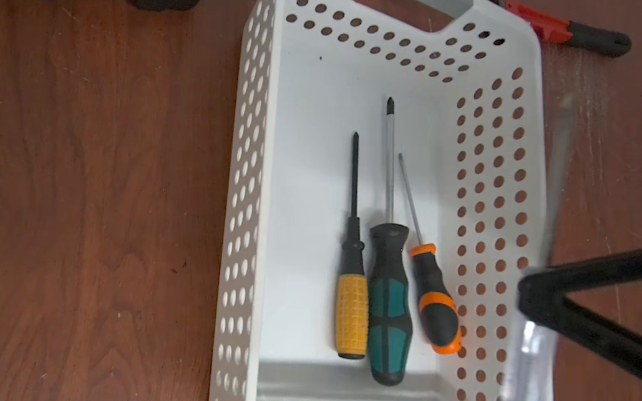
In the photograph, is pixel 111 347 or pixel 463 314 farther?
pixel 463 314

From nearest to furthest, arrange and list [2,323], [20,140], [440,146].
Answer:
[2,323], [20,140], [440,146]

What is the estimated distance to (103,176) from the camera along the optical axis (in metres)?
0.247

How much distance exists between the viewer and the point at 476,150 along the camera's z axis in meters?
0.375

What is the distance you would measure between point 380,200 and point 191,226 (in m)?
0.156

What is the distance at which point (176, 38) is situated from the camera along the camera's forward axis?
295 millimetres

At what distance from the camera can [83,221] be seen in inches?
9.24

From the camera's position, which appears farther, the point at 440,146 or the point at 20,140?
the point at 440,146

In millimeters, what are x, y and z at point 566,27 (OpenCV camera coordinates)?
(245, -163, 518)

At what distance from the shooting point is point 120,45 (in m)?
0.272

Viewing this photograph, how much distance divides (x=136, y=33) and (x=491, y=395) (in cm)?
33.9

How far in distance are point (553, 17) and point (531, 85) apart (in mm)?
238

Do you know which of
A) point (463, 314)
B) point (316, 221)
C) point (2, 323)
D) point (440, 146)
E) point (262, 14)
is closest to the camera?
point (2, 323)

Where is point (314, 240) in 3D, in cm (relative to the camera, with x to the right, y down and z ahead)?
(-0.7, 2.9, 31.3)

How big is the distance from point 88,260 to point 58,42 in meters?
0.132

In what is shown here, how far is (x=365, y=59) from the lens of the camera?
0.366 meters

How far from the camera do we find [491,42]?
35.7 cm

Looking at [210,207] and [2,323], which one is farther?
[210,207]

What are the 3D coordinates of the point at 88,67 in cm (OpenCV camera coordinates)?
(-15.0, -8.0, 25.8)

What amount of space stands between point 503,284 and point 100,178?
28.8cm

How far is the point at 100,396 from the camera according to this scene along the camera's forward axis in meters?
0.217

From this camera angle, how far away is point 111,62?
266 mm

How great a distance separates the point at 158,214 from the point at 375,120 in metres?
0.194
